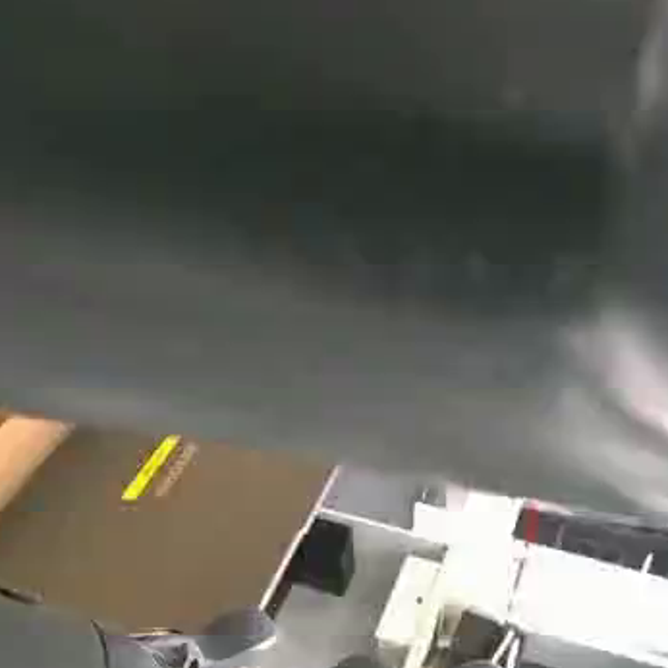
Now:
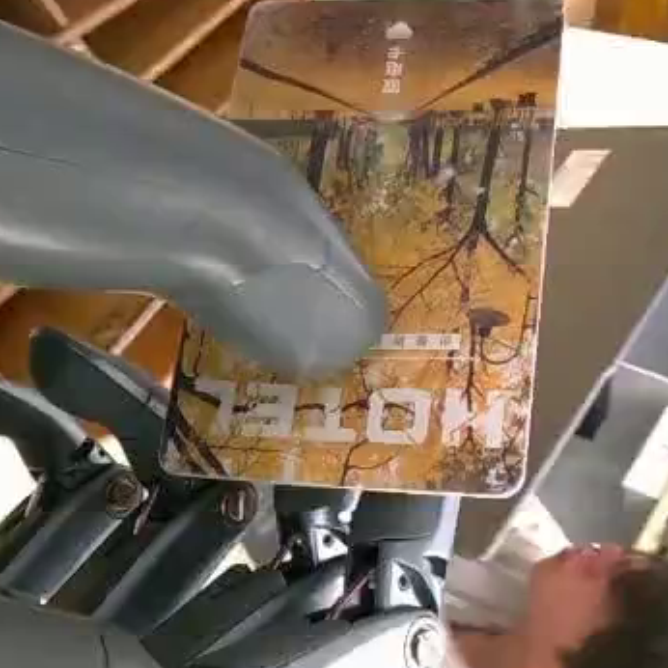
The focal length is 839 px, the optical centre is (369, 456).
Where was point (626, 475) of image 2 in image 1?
[378, 625]
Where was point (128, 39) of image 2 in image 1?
out of view
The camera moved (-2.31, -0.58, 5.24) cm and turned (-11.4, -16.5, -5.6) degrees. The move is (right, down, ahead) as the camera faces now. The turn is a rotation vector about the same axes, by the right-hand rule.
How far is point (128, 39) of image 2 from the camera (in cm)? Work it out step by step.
In image 1: out of view, so can't triangulate
Depth ≈ 31.5 cm
